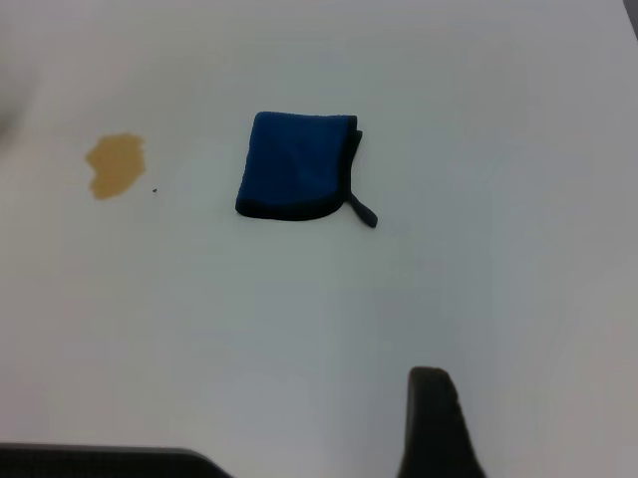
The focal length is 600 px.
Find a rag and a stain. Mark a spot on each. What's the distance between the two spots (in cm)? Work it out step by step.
Rag: pixel (297, 179), depth ≈ 57.9 cm
Stain: pixel (116, 165), depth ≈ 60.8 cm
Difference in the image plane ≈ 18.2 cm
Depth difference = 60.8 − 57.9 = 2.9 cm
Total distance = √(difference in the image plane² + depth difference²) = √(18.2² + 2.9²) = 18.4 cm
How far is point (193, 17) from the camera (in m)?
0.723
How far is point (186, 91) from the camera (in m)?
0.660
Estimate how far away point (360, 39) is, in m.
0.695
